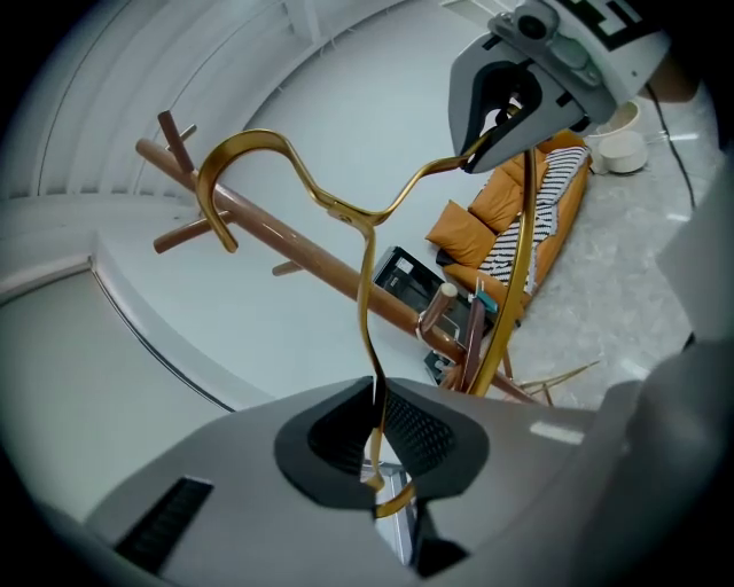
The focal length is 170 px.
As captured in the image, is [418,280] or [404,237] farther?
[404,237]

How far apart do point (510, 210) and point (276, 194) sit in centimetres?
195.1

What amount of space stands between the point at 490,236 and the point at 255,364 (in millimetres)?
1764

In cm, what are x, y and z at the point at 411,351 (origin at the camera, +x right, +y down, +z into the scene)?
(39.0, 55.0, 154.8)

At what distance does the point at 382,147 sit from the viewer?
1.167 m

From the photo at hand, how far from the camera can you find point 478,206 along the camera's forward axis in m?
1.204

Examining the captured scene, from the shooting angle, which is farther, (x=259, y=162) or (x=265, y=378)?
(x=259, y=162)

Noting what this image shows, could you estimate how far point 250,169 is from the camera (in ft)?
3.776

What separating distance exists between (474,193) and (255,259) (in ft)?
6.685

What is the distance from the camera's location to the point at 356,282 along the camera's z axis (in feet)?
0.659

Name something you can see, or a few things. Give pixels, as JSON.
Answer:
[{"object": "wire", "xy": [365, 287]}, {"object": "curved hook", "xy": [229, 159]}]

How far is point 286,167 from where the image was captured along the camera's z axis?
1183 millimetres

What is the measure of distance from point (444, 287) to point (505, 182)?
1.720 m

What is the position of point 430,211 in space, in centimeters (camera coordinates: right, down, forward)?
(52.2, -69.4, 135.3)

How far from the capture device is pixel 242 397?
0.522m

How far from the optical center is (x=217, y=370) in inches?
18.95

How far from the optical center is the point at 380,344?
1489 mm

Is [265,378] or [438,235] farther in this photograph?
[438,235]
